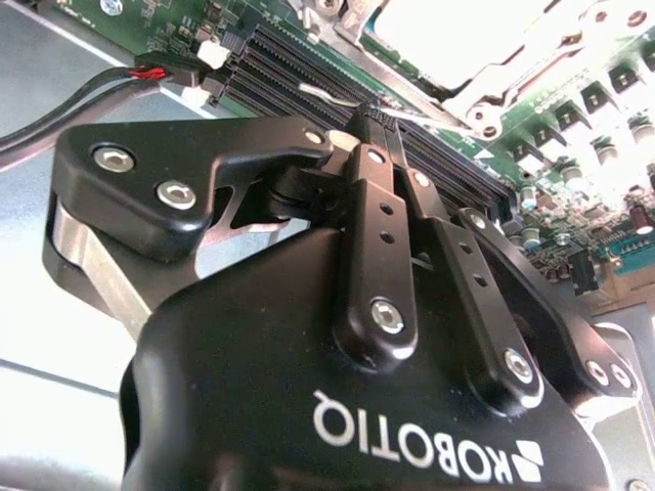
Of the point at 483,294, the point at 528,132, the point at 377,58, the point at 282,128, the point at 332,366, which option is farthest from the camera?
the point at 528,132

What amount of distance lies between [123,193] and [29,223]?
0.263 ft

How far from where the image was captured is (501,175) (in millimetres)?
184

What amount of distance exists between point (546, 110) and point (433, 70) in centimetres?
5.0

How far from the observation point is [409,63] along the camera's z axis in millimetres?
145

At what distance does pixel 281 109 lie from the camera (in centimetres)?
17.1

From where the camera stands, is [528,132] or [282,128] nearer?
[282,128]

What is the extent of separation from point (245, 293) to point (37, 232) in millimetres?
96

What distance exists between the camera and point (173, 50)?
15.9 centimetres

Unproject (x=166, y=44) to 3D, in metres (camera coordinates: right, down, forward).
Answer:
(-0.062, -0.078, 0.157)

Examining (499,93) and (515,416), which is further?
(499,93)

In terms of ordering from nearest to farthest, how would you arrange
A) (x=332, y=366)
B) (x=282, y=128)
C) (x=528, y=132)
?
(x=332, y=366)
(x=282, y=128)
(x=528, y=132)

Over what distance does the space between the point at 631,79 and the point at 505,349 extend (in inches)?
4.90

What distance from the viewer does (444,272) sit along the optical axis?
0.276ft

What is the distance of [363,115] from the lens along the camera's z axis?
0.132 metres

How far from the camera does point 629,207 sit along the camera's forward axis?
186mm

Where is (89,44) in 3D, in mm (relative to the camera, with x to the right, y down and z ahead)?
(-92, -78, 157)

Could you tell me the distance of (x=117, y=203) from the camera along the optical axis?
64 mm

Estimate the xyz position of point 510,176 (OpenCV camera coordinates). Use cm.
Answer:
(8.3, -3.1, 18.3)

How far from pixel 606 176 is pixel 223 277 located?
0.179 m

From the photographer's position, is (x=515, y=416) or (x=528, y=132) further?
(x=528, y=132)

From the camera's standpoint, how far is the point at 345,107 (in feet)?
0.539
